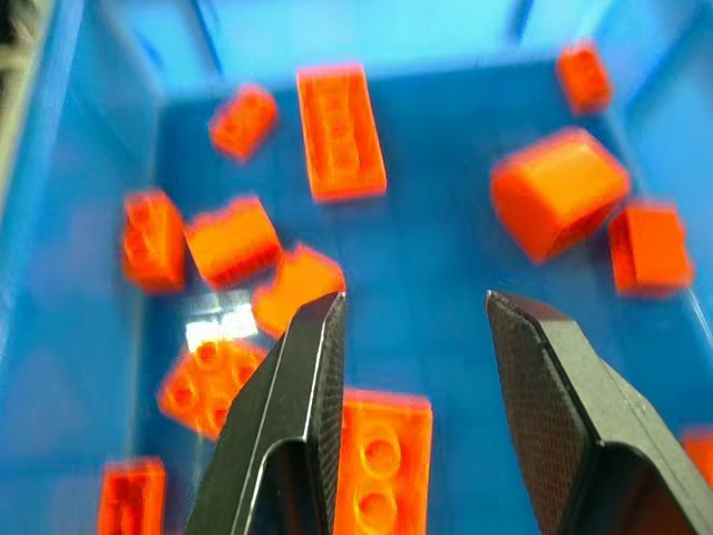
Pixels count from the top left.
Measured from the camera, pixel (149, 353) is 18 centimeters away.
The 3D distance between pixel (508, 217) and pixel (208, 313) comes to 13 centimeters.
Pixel (208, 313) lies at roughly 18 centimeters from the camera.
Of pixel (428, 469) and pixel (427, 293), the more distant from the viewpoint is pixel (427, 293).
The estimated distance from pixel (427, 293) to pixel (44, 145) is 15 centimeters.
The distance between the lens and pixel (44, 145) is 15 centimeters.
distance from pixel (149, 353) to pixel (640, 212) is roughly 21 centimeters
The estimated depth of pixel (640, 212) from the camera is 17 centimeters.
